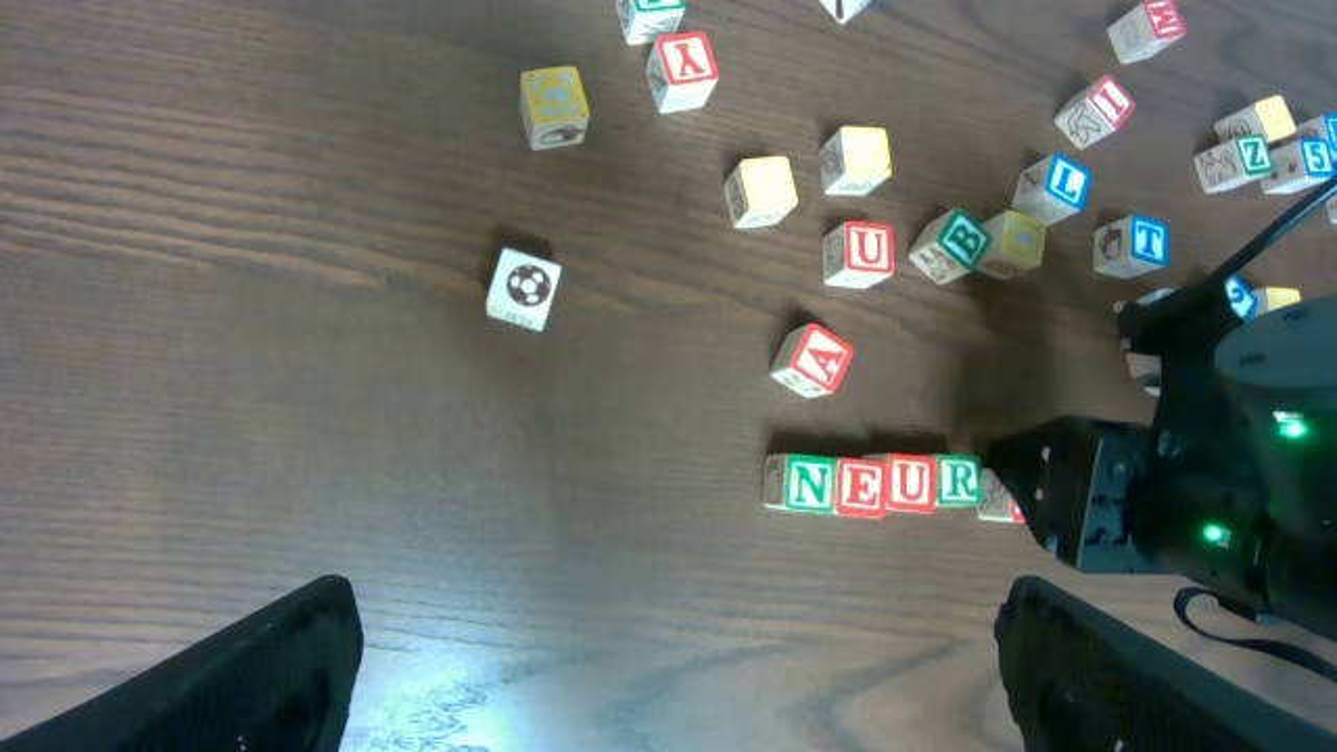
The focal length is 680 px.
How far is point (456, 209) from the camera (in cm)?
36.2
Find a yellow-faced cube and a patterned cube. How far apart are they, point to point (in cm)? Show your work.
Yellow-faced cube: at (759, 186), depth ≈ 37.5 cm
Patterned cube: at (861, 241), depth ≈ 38.8 cm
Difference in the image plane ≈ 6.6 cm
Depth difference = 38.8 − 37.5 = 1.3 cm
Distance = √(difference in the image plane² + depth difference²) = √(6.6² + 1.3²) = 6.7 cm
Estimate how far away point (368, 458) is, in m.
0.334
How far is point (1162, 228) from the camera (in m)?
0.445
